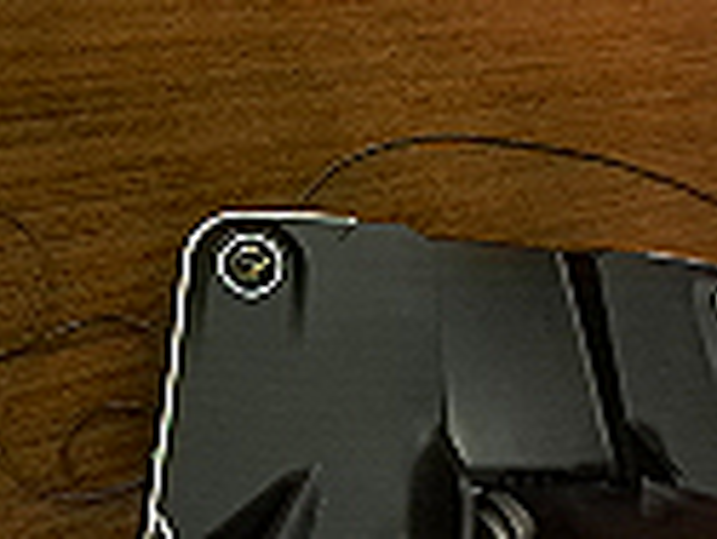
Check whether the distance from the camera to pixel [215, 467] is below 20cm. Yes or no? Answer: No
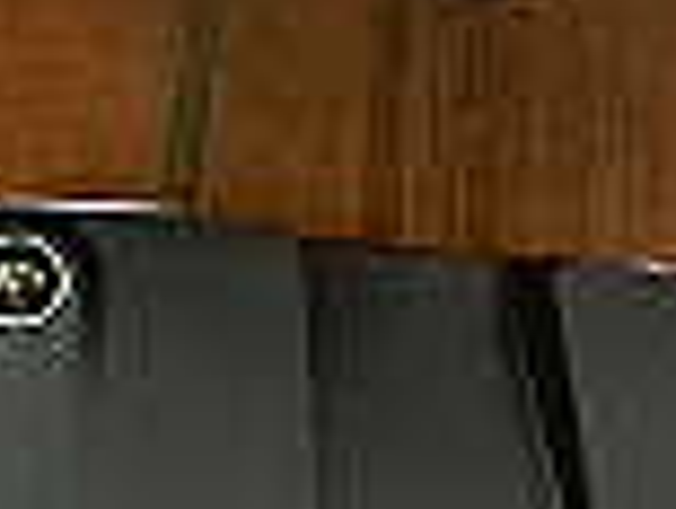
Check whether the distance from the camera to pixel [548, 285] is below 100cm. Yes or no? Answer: Yes
